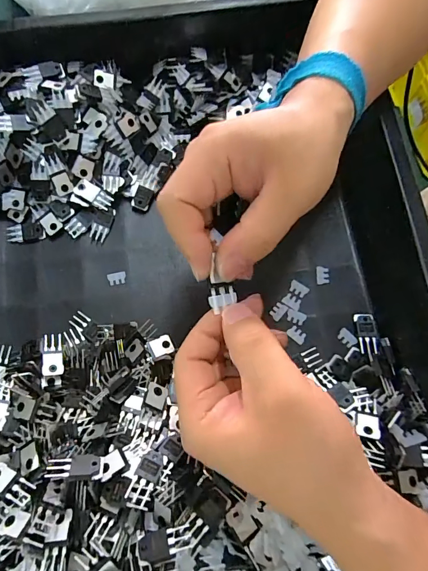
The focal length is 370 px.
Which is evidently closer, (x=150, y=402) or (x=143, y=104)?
(x=150, y=402)

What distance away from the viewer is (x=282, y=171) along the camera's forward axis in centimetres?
20.0

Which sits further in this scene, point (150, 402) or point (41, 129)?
point (41, 129)

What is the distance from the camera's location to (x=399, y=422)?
27.8 cm

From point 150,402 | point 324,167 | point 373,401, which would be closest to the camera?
point 324,167

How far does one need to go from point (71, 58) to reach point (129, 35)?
59 mm

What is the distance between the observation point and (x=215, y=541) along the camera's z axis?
0.222 meters

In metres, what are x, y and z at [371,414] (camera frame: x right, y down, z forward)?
(0.117, 0.097, 0.290)

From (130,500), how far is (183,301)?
15.7 centimetres

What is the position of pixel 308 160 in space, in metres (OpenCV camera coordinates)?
(0.050, -0.067, 0.210)

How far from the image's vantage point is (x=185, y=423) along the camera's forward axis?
7.31 inches

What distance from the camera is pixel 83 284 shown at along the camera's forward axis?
32.2 centimetres

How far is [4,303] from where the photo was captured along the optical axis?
1.004 ft

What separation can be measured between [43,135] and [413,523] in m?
0.365

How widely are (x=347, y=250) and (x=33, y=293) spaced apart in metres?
0.282

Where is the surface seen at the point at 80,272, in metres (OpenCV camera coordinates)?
(-0.120, -0.011, 0.325)

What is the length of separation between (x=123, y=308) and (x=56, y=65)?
0.219 meters

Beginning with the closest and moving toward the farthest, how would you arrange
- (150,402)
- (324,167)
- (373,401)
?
(324,167) < (150,402) < (373,401)

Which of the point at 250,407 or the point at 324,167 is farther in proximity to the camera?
the point at 324,167

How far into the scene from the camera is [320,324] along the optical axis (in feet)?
1.087

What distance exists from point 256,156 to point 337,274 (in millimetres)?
183

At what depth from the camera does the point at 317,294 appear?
33.9 centimetres

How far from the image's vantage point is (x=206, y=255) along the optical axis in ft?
0.656
